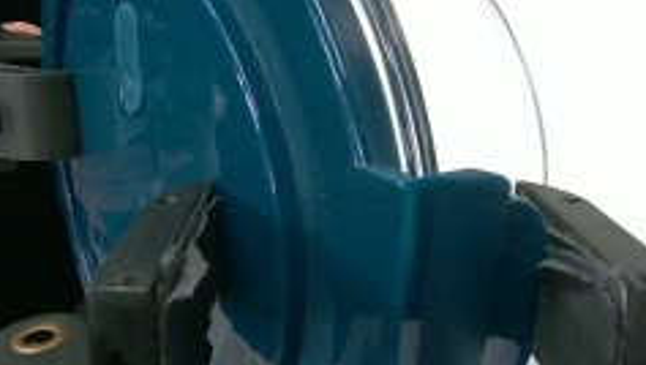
Q1. Answer this for the image: the spot at x=167, y=328 closer to the camera than the spot at x=603, y=181? (yes/no)
A1. Yes.

Q2. What is the distance between the camera and the spot at x=584, y=309, in millimeters? No need to be exact.
A2. The camera is 73 mm from the spot at x=584, y=309.

Q3. I want to know how far the spot at x=641, y=121 is from the camera. Answer in millimeters. No need to be exact.
A3. The camera is 400 mm from the spot at x=641, y=121.

Q4. Tell me how far into the scene the spot at x=592, y=265 sits, measured from the camera. Answer in millimeters. No need to be exact.
A4. Depth: 73 mm.

Q5. From this vantage point, how far off is the spot at x=309, y=14, in millimeters? No need to be exact.
A5. Roughly 75 mm.

Q6. Estimate depth: the spot at x=61, y=1. Answer in millimeters. No need to be exact.
A6. About 164 mm from the camera.

Q7. Checking: how far is the spot at x=61, y=1 from the spot at x=167, y=328, in millimeters? No need to be exact.
A7. It comes to 130 mm.

Q8. Using depth, how far is the spot at x=309, y=14 from the spot at x=641, y=121, in millimeters? No need to be exact.
A8. It's about 390 mm.

